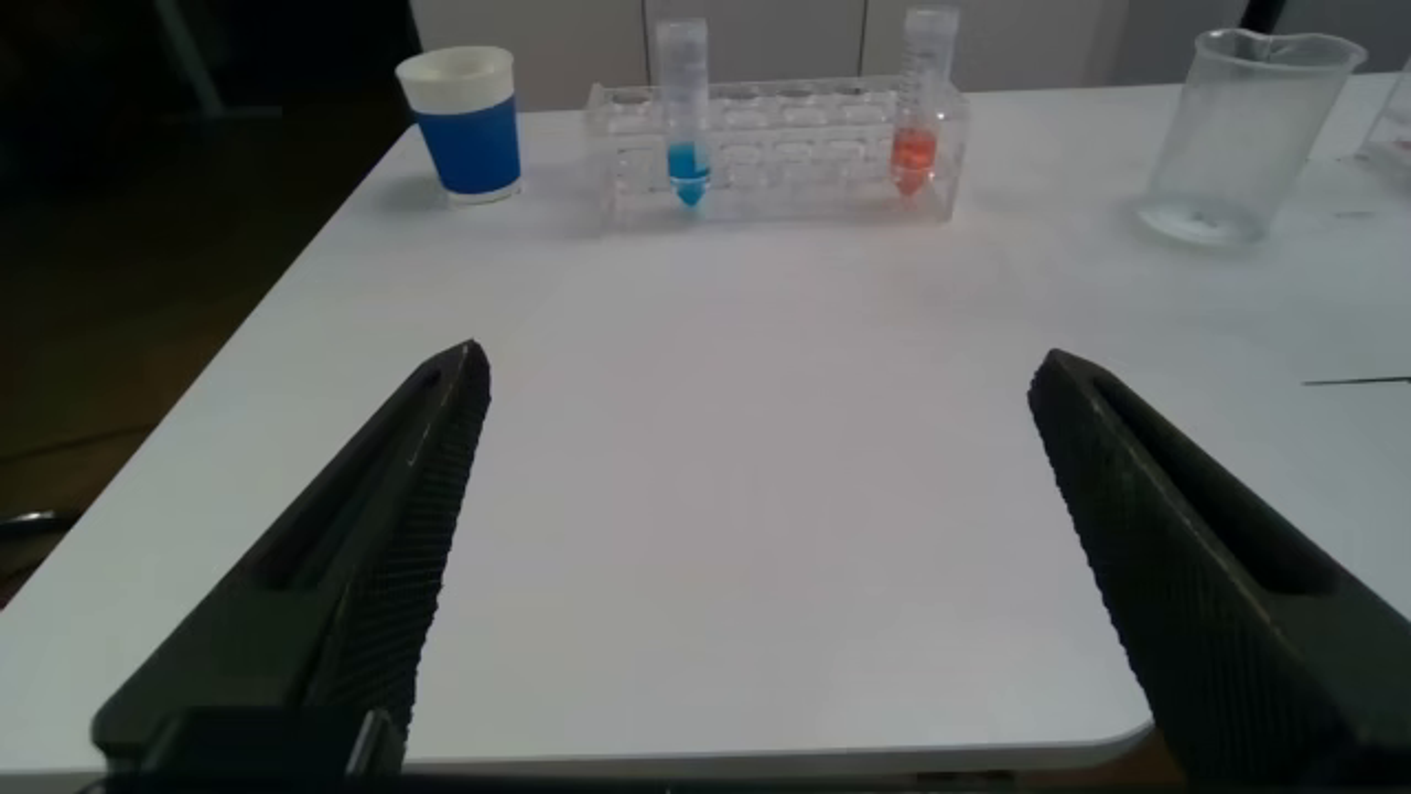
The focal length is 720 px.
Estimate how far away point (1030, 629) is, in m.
0.242
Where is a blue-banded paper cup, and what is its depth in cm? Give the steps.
Location: (457, 80)
Endpoints: (454, 49), (464, 201)
Apparent size = √((464 − 454)² + (201 − 49)²) = 152 px
True size ≈ 10.5 cm
Depth = focal length × true size / apparent size = 720 × 10.5 / 152 = 49.7 cm
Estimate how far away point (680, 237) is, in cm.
46.6
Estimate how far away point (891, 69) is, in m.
1.290
